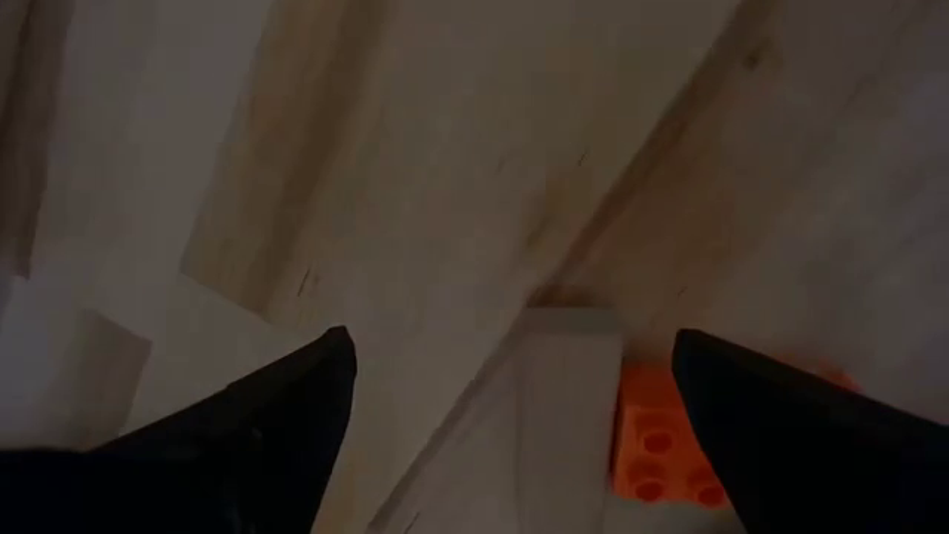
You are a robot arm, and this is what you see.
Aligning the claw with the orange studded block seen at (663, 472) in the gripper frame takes 4.0 centimetres to the right and 3.9 centimetres down.
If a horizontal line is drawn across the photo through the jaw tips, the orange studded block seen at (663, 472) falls below it.
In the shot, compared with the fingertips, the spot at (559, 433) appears lower.
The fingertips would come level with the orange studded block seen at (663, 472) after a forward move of 0.5 centimetres.
